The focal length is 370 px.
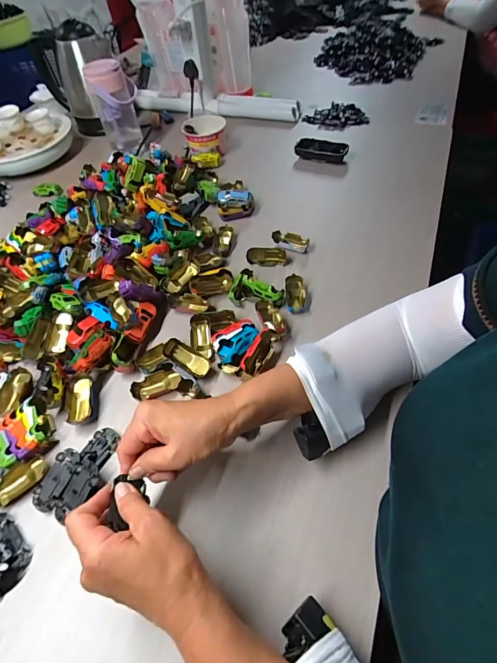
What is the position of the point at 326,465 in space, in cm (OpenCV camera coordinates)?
(8.5, 14.4, 39.8)

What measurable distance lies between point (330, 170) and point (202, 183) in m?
0.254

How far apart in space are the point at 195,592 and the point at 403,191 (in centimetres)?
69.6

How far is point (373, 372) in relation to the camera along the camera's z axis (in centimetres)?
38.8

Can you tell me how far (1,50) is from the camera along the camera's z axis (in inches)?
68.00

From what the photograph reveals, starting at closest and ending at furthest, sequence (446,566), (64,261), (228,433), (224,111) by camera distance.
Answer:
1. (446,566)
2. (228,433)
3. (64,261)
4. (224,111)

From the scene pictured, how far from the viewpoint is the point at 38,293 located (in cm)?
54.8

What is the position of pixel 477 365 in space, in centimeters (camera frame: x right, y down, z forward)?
(16.1, 2.4, 25.8)

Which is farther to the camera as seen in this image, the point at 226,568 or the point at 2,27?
the point at 2,27

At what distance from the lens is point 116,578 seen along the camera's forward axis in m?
0.273

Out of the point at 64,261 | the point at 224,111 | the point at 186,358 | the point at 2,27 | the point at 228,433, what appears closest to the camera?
the point at 228,433

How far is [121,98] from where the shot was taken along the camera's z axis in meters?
0.752

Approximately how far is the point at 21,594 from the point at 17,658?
0.156 feet

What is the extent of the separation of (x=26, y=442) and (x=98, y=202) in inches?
15.88

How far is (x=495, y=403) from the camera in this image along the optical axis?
0.232 meters

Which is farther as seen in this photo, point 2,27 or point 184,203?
point 2,27

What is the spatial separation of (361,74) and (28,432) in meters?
0.993

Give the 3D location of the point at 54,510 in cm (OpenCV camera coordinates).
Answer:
(-20.7, 19.0, 39.5)

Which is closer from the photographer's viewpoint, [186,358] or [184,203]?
[186,358]

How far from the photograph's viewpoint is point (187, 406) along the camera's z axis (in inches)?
13.59

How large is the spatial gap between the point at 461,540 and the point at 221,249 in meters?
0.512

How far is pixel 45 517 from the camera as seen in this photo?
39.3 cm

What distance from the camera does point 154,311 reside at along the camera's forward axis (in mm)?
537
